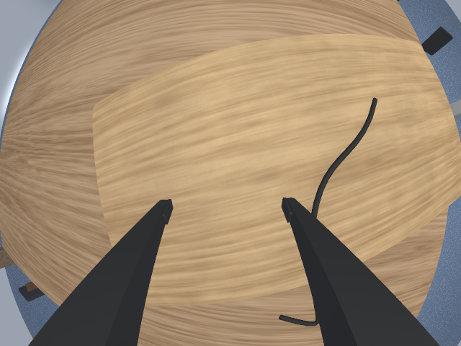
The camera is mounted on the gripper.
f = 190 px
How far sideways must you move the gripper to be aligned with pixel (248, 124)? Give it in centimetres. Reply in plain English. Roughly 1.8 cm right for pixel (248, 124).
What direction, left or right, puts the gripper in line with pixel (215, 26)? Reply in plain English. Confirmed: left.
What is the Euclidean distance from the gripper fingertips to pixel (88, 205)? Give it in centimetres. Reply in plain English. 16.5 cm in a straight line.
